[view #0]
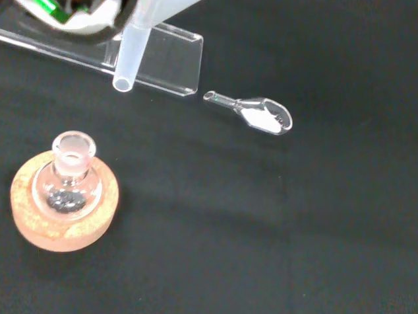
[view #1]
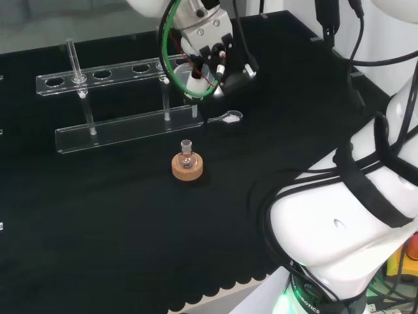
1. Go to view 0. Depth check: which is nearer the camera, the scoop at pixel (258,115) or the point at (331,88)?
The scoop at pixel (258,115)
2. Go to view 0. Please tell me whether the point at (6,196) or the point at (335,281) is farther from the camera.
The point at (335,281)
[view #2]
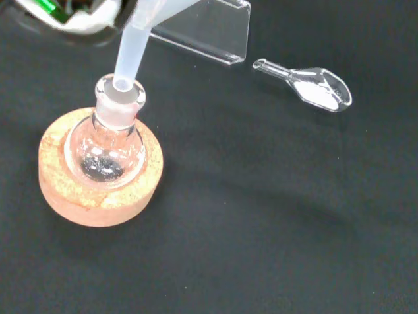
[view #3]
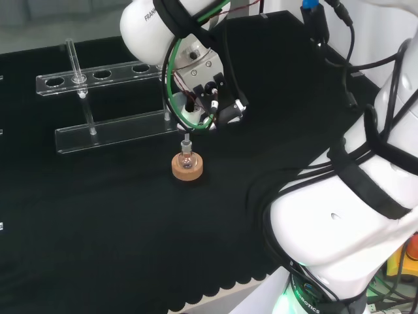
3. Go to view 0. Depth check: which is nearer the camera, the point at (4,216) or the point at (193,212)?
The point at (4,216)
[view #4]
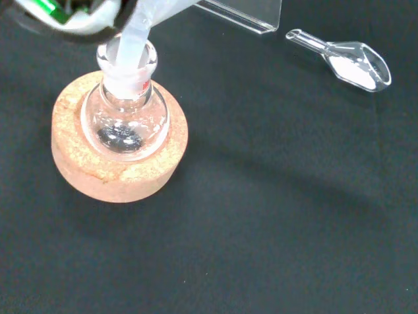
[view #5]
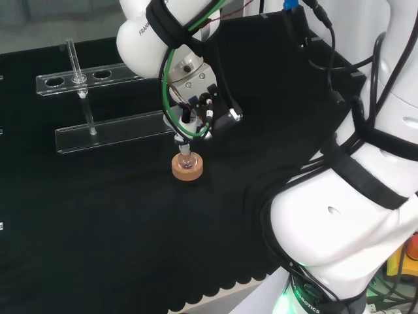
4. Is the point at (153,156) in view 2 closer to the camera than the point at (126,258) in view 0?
Yes
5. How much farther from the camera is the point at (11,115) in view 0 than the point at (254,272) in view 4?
4.4 inches
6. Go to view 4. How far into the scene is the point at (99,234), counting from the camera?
9.2 inches
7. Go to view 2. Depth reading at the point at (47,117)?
11.7 inches
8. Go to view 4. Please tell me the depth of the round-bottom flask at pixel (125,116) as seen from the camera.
8.7 inches
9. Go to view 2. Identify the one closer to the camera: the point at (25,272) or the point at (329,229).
The point at (25,272)
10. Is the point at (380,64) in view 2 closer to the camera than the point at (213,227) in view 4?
No
